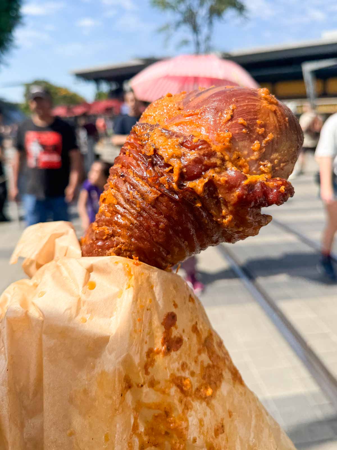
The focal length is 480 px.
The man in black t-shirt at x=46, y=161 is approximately 2ft in width.
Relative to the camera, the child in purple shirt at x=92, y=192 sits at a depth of 14ft.
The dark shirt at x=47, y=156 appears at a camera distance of 14ft.
